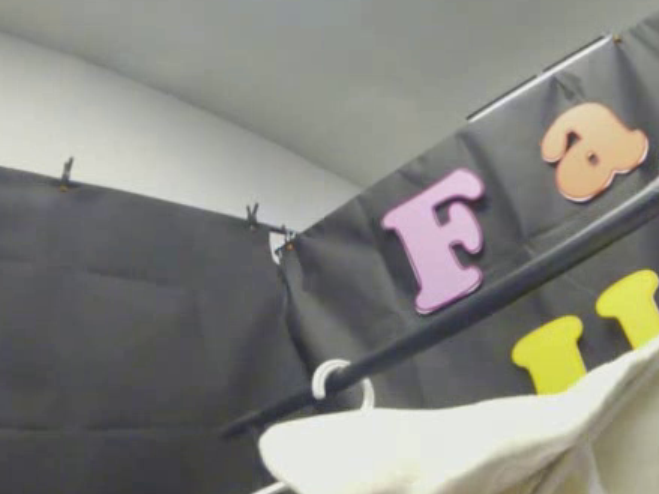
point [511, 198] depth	116 centimeters
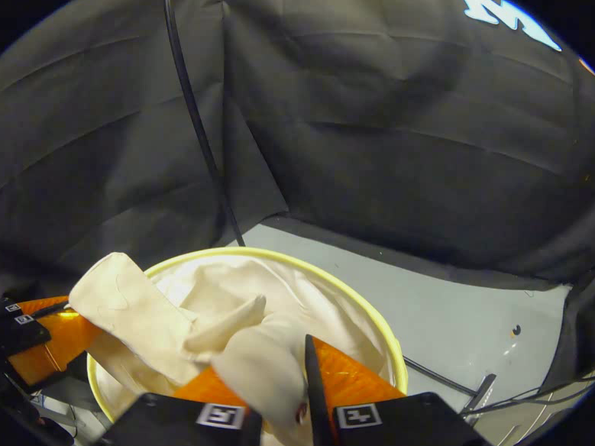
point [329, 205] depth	88 centimeters
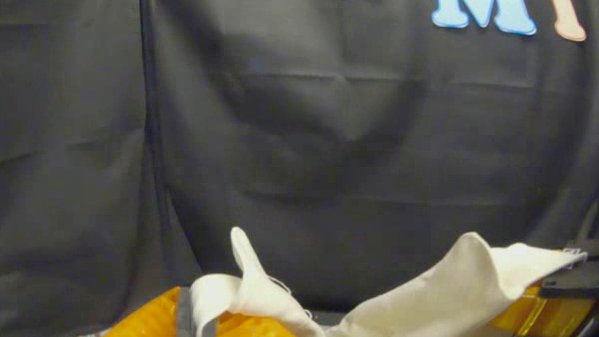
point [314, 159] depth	91 centimeters
